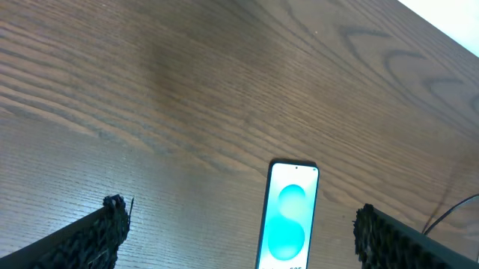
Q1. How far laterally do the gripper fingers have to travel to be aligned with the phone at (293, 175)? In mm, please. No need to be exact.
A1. Should be 70 millimeters to the right.

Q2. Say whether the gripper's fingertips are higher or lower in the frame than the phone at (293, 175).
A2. The gripper's fingertips are lower in the frame.

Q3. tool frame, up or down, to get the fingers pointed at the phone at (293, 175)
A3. The gripper should go down.

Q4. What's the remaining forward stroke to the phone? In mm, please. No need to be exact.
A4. About 197 millimeters, forward only.

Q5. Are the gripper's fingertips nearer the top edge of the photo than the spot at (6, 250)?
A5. Yes.

